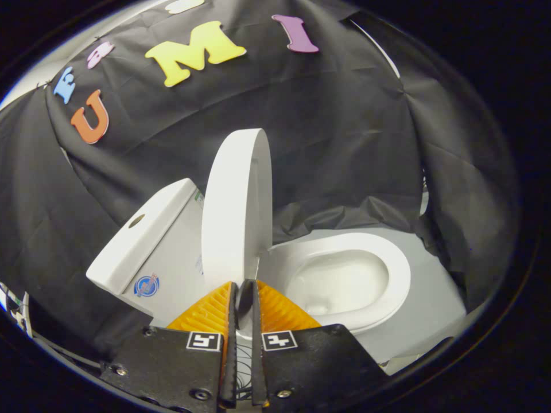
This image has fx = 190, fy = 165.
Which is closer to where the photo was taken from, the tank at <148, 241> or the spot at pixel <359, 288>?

The tank at <148, 241>.

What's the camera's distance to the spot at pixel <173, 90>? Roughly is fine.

60 centimetres.

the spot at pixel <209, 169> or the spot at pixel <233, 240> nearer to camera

The spot at pixel <233, 240>.

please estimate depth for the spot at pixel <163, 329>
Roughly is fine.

6 centimetres.

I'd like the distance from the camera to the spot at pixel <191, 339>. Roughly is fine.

5 centimetres.

